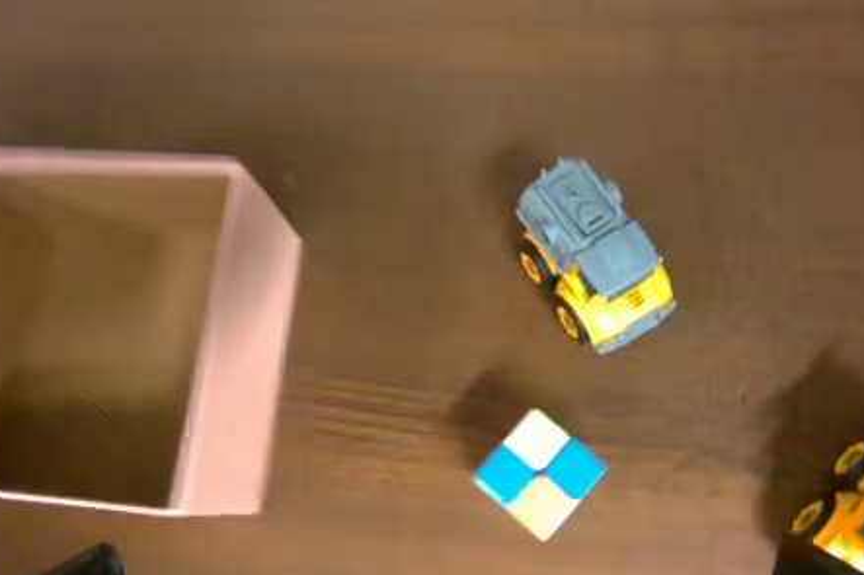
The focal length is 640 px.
1. How big is the toy vehicle at x=588, y=252 along its longest side?
4 inches
